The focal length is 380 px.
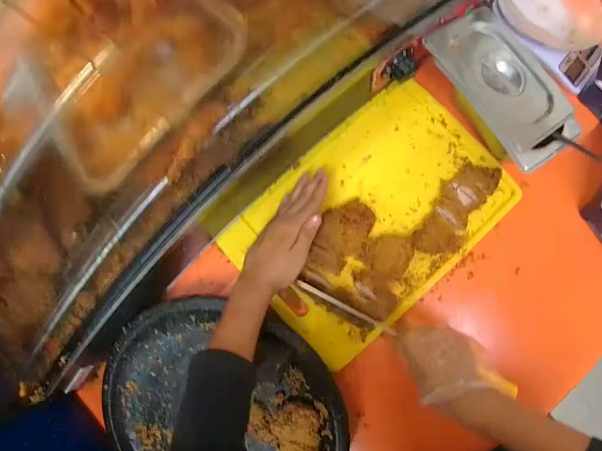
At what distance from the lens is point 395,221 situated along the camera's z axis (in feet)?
1.53

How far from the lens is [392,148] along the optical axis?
18.87 inches

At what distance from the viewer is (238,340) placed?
0.37 metres

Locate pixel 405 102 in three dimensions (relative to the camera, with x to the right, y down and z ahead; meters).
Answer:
(0.137, -0.170, 0.487)

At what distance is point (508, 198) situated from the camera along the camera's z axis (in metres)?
0.45

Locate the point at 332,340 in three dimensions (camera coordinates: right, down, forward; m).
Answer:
(0.038, 0.144, 0.463)

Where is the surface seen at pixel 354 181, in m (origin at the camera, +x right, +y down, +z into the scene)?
(0.067, -0.056, 0.484)

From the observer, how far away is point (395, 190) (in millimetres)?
471

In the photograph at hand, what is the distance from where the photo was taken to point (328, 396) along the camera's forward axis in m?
0.43

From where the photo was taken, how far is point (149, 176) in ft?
1.07

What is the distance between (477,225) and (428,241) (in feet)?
0.25

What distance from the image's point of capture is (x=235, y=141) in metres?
0.38

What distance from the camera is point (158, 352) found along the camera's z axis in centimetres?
48.1
